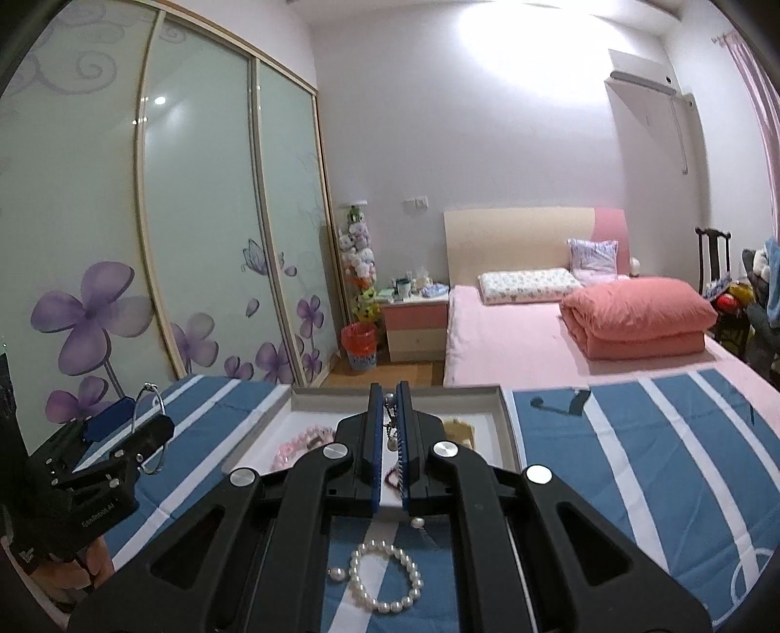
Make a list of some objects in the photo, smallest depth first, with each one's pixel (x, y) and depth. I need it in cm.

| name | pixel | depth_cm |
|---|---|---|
| pink bead bracelet | [288, 453] | 34.4 |
| white tray | [484, 408] | 39.4 |
| white patterned pillow | [554, 284] | 164.7 |
| white patterned pillow | [601, 256] | 172.9 |
| red trash bin | [359, 340] | 204.8 |
| white nightstand | [416, 326] | 205.2 |

